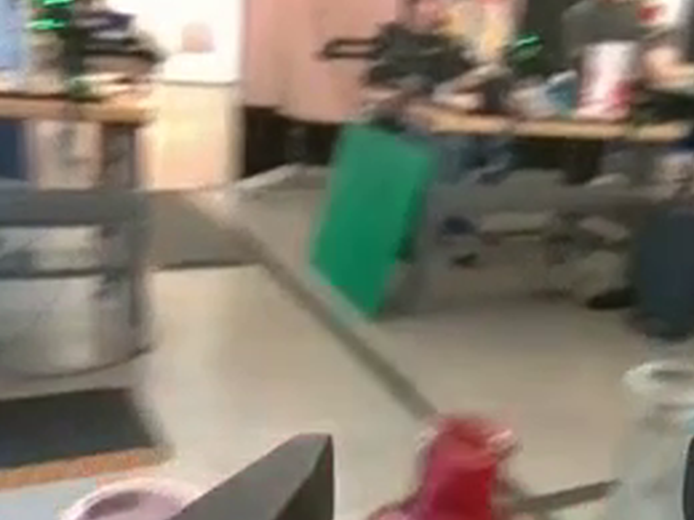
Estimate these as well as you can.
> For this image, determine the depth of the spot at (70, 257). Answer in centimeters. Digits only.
322.6
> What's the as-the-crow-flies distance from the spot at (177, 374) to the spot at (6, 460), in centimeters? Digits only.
70.0
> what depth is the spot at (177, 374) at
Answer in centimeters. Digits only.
294.6
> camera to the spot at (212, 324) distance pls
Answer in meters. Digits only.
3.427
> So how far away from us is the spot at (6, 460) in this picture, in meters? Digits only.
2.346
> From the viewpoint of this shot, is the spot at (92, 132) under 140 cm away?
Nope.
